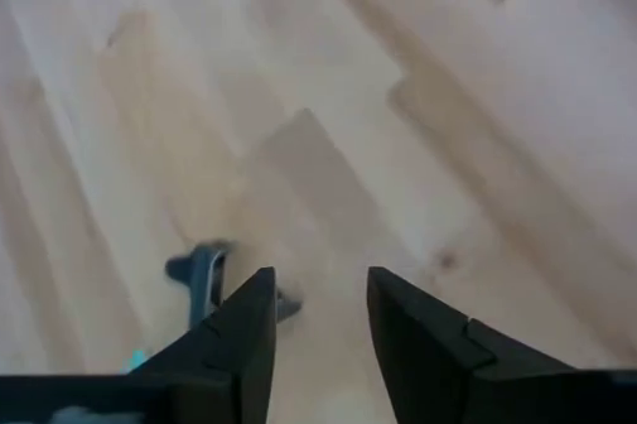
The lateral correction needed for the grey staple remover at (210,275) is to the left.
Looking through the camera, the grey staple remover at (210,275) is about one hundred eighty-four millimetres away.
